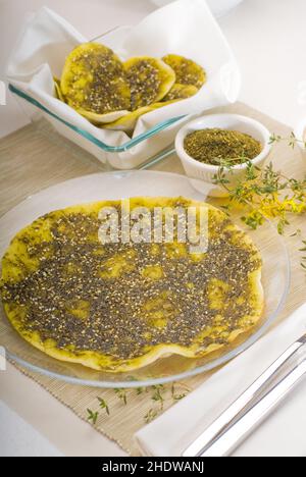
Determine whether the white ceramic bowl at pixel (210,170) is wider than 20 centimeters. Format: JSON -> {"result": false}
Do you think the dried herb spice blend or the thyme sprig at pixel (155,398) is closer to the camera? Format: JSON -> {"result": "thyme sprig"}
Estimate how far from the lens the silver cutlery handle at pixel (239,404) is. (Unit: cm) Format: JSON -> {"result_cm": 89.6}
